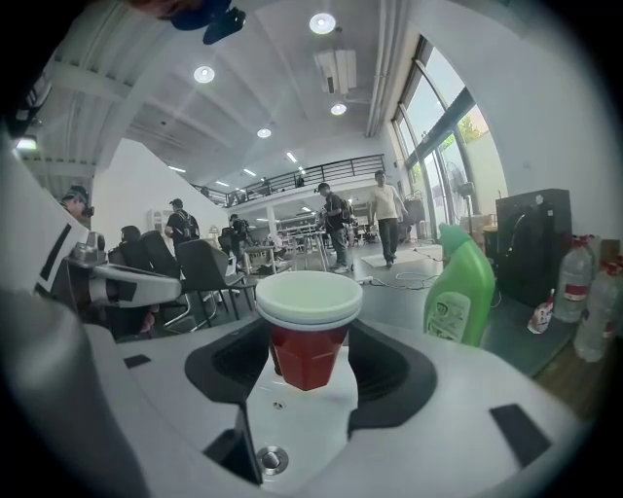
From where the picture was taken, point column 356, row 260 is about 3151 millimeters away.
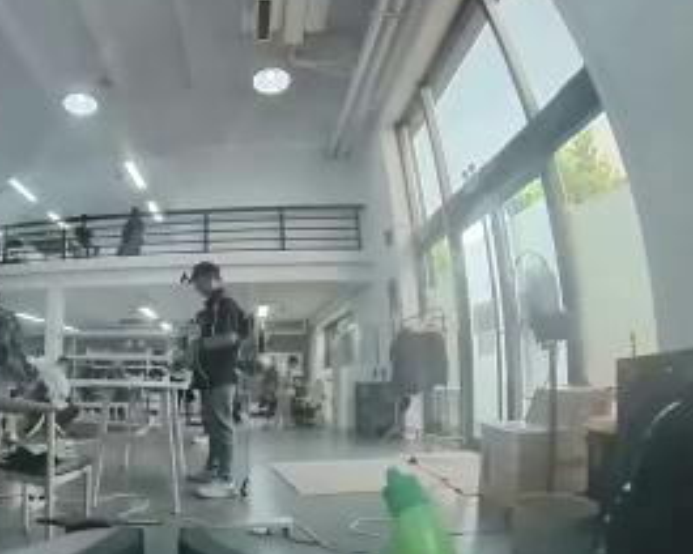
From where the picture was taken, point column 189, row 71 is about 5421 millimeters away.
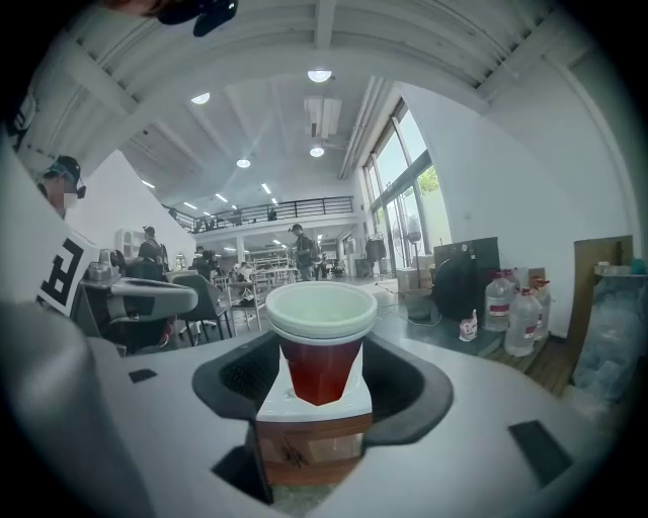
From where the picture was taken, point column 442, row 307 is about 1511 millimeters away.
